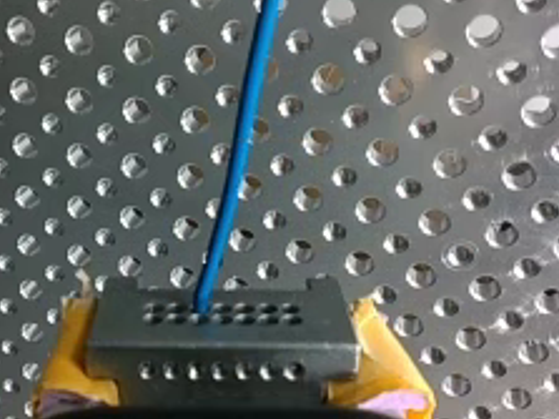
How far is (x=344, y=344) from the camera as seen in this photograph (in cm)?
11.6

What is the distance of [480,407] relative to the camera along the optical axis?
0.275m

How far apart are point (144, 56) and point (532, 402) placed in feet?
0.574

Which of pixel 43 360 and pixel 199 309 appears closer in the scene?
pixel 199 309

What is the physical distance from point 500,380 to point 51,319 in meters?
0.167

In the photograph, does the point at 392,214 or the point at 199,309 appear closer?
the point at 199,309

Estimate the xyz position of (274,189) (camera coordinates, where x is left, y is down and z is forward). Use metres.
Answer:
(0.002, -0.007, 0.248)

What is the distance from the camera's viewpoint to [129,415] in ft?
0.267

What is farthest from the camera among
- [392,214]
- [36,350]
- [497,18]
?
[36,350]

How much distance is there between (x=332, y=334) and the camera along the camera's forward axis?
0.388 ft

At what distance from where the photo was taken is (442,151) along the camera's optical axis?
0.768ft

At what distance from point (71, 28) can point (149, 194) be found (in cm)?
6.0

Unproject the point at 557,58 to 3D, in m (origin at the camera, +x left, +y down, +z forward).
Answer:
(-0.076, -0.041, 0.217)

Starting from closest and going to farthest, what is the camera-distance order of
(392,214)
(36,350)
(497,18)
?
(497,18)
(392,214)
(36,350)

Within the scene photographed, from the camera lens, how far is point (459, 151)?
233mm

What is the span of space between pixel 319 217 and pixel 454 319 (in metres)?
0.057

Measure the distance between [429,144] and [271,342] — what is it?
0.133 m

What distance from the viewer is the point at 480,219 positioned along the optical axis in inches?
9.50

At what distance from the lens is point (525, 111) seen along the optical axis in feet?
0.739

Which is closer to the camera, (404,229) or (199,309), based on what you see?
(199,309)

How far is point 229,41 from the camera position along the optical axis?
0.230 metres

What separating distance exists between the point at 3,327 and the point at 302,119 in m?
0.151

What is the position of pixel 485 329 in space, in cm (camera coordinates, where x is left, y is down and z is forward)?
(-6.8, 4.0, 25.8)
